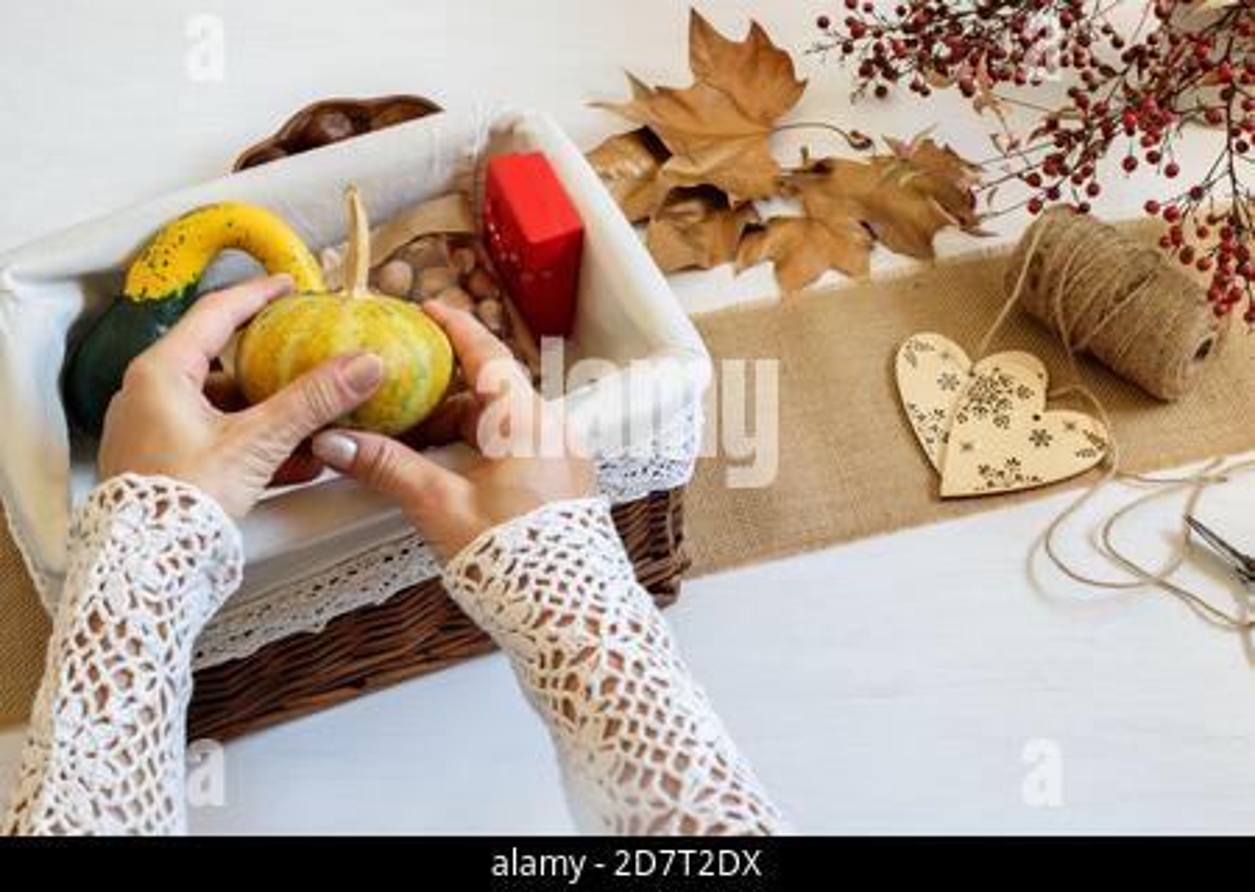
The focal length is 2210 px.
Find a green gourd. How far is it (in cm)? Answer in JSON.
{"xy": [174, 296], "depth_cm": 111.9}
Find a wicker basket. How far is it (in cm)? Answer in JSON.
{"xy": [400, 639], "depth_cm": 115.0}
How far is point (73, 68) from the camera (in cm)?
142.5
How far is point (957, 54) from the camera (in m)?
1.304
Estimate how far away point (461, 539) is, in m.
1.012
